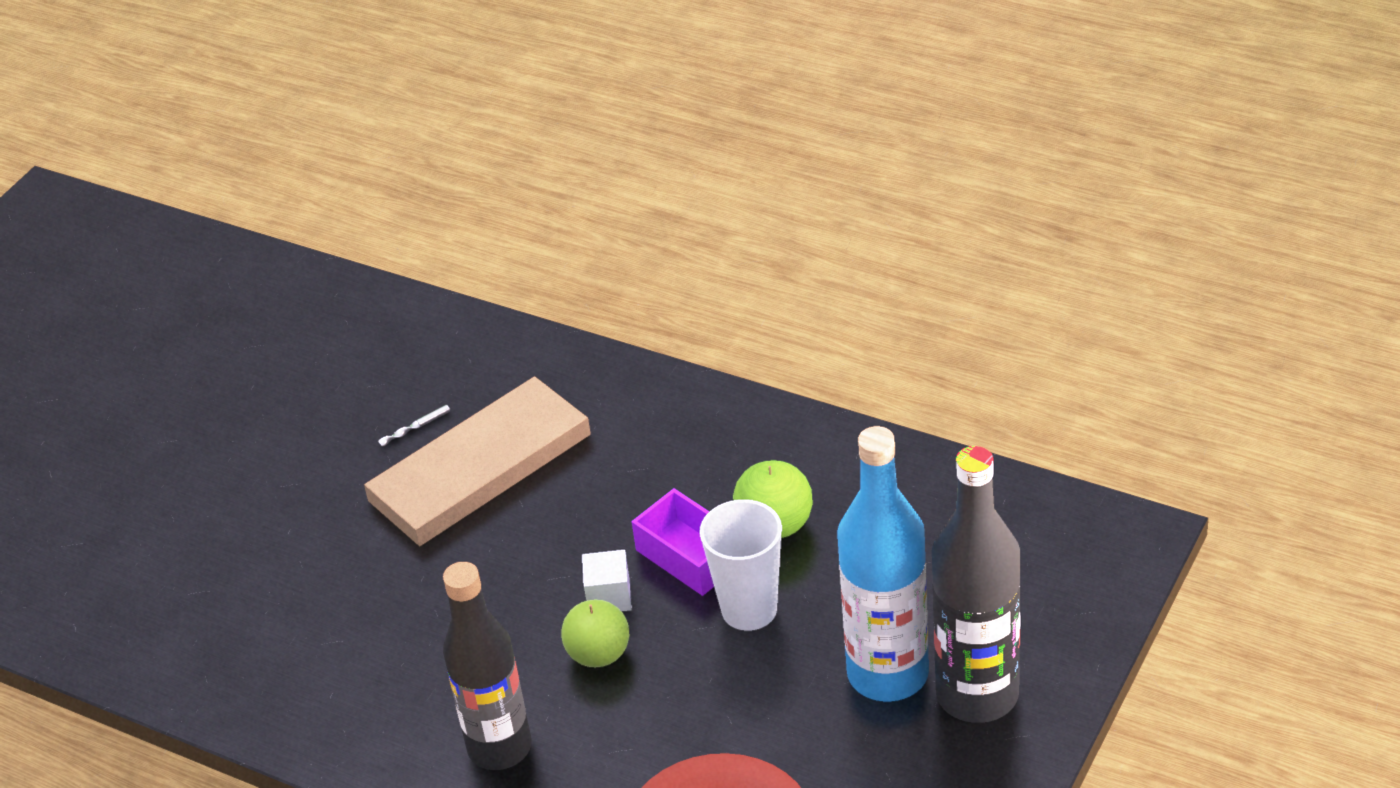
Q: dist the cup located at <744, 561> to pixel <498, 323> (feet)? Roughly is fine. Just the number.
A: 2
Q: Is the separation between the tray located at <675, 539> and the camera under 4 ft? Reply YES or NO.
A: NO
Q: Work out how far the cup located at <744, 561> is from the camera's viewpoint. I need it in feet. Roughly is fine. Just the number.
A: 7
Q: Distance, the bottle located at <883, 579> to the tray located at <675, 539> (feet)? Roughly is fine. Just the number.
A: 1
